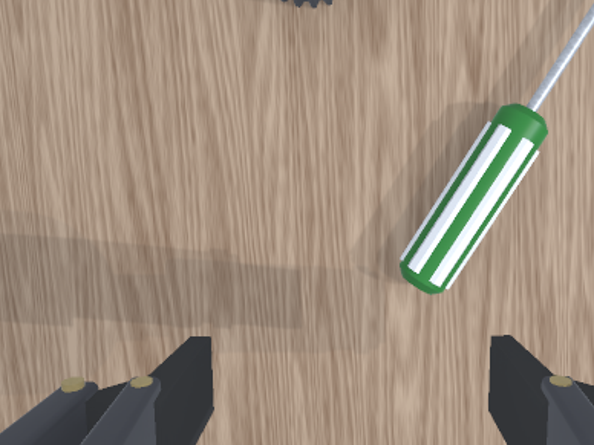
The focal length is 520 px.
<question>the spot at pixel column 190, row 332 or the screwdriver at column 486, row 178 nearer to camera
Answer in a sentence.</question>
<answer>Weighing the spot at pixel column 190, row 332 against the screwdriver at column 486, row 178 for camera distance, the nearer is the screwdriver at column 486, row 178.</answer>
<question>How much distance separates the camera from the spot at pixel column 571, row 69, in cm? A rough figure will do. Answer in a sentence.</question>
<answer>The spot at pixel column 571, row 69 is at a depth of 19 centimeters.</answer>
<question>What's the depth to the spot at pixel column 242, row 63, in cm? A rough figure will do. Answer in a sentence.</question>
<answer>From the viewpoint of this photo, the spot at pixel column 242, row 63 is 20 centimeters away.</answer>
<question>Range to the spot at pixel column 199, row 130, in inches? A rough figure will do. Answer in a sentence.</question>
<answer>In camera coordinates, the spot at pixel column 199, row 130 has a depth of 8 inches.</answer>
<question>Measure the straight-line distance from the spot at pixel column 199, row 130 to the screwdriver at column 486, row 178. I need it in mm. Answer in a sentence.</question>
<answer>The actual distance between the spot at pixel column 199, row 130 and the screwdriver at column 486, row 178 is close to 110 millimeters.</answer>
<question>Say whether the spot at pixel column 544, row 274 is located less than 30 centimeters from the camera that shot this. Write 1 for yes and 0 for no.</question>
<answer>1</answer>
